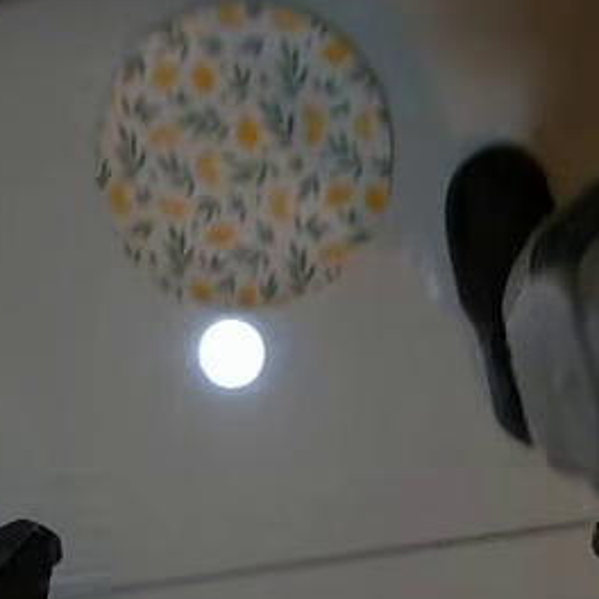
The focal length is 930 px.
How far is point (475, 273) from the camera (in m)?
0.60
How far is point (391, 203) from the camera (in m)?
0.61
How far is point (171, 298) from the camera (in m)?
0.64
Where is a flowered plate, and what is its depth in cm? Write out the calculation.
Location: (243, 155)
Opposite edges: (100, 154), (393, 154)
Span in pixels = 393 - 100 = 293 px
Actual span ≈ 19.5 cm
Depth = focal length · actual span / span in pixels = 930 · 19.5 / 293 = 61.9 cm
